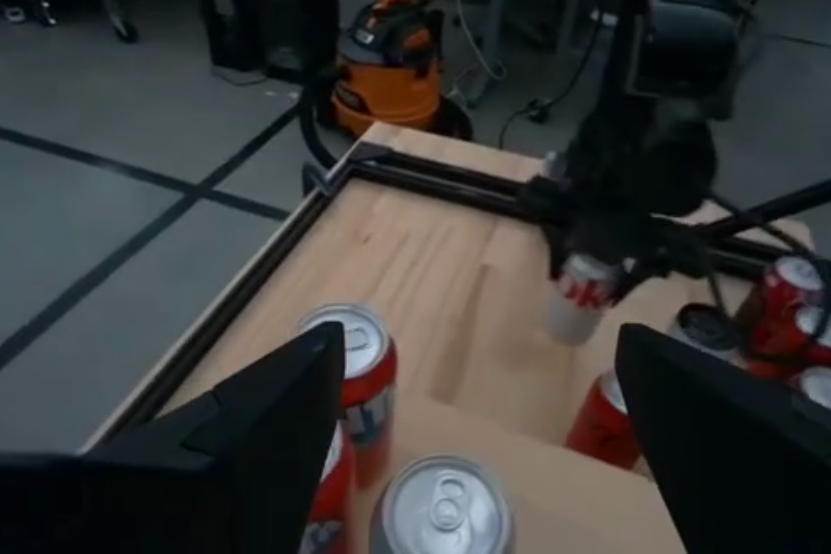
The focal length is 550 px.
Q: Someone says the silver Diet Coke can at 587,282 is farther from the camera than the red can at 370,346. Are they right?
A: Yes.
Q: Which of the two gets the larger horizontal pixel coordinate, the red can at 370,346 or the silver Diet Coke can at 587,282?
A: The silver Diet Coke can.
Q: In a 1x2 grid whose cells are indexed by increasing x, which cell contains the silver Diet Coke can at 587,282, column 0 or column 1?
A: Column 1.
